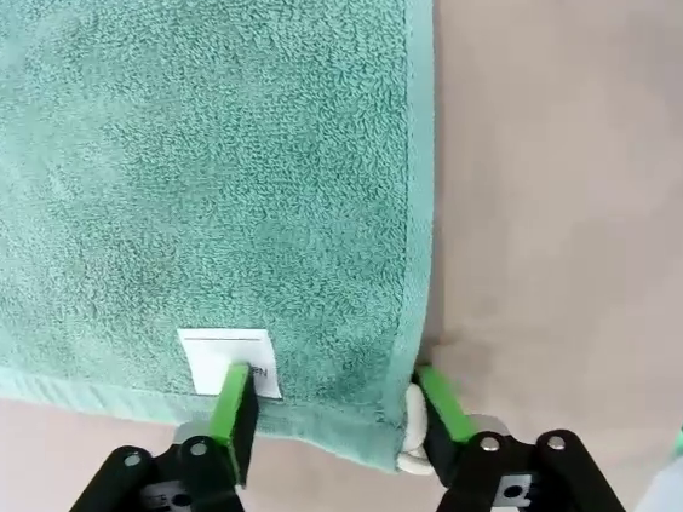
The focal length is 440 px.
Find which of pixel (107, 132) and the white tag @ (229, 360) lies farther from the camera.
The white tag @ (229, 360) is further.
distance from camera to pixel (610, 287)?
It's about 5.1 in away.
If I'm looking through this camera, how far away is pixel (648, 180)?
Looks like 4.6 in.
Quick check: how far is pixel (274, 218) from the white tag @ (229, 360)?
The distance is about 2.2 in.
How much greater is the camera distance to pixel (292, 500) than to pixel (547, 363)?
1.2 in farther.
